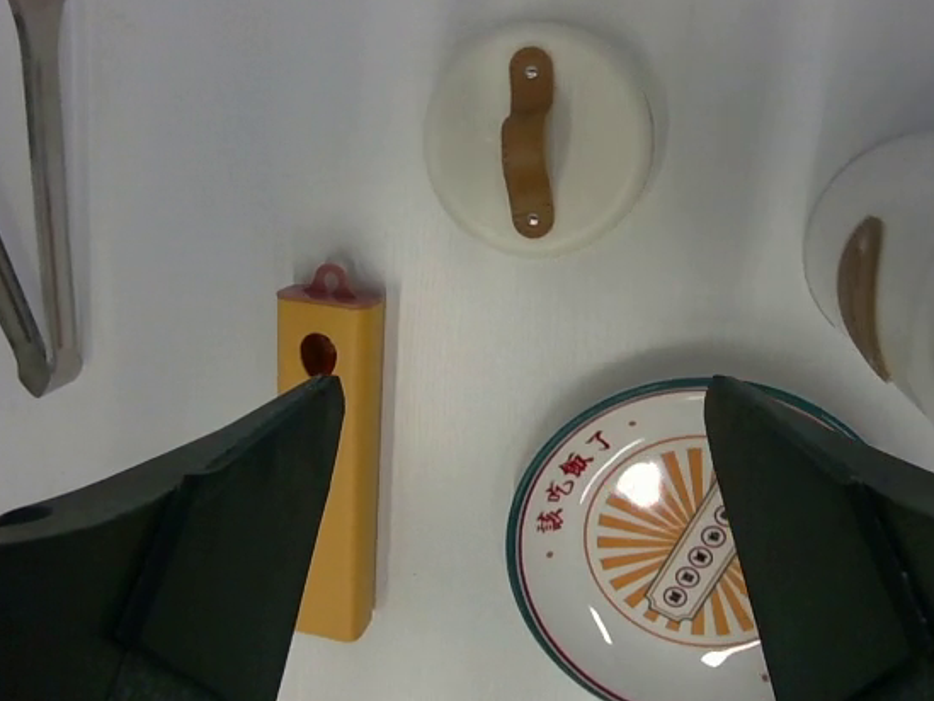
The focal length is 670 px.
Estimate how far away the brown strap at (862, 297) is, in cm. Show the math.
Actual span: about 4.8 cm
Opposite edges: (859, 226), (865, 358)
Span in pixels = sqrt((865 - 859)^2 + (358 - 226)^2) = 132 px
Depth = focal length * actual span / span in pixels = 670 * 4.8 / 132 = 24.4 cm
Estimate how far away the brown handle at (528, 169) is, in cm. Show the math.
Actual span: about 8.2 cm
Opposite edges: (528, 48), (528, 237)
Span in pixels = 237 - 48 = 189 px
Depth = focal length * actual span / span in pixels = 670 * 8.2 / 189 = 29.1 cm
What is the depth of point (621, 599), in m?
0.363
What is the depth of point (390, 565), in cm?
38.9
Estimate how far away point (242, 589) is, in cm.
9.7
